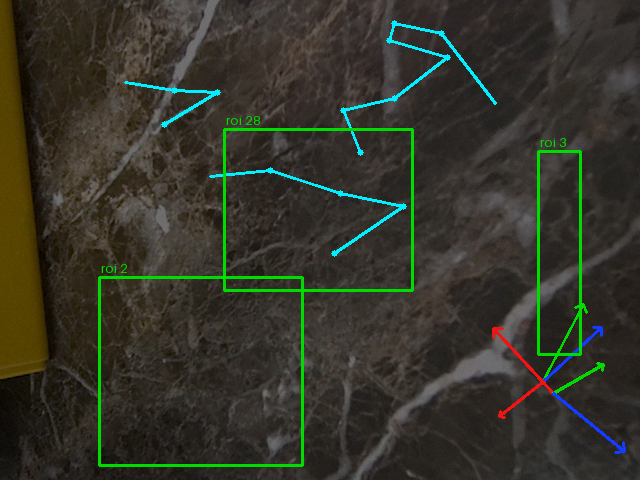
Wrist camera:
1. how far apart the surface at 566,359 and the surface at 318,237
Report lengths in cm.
8.8
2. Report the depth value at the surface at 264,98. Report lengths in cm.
21.2
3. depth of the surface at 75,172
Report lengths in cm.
27.3
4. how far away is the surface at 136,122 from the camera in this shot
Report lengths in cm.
24.9
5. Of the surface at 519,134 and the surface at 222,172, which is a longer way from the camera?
surface at 222,172
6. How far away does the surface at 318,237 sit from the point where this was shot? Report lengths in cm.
19.8
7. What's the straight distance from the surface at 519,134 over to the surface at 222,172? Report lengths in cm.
11.4
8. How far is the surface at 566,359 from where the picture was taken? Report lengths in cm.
15.4
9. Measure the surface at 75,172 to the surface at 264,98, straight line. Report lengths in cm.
11.8
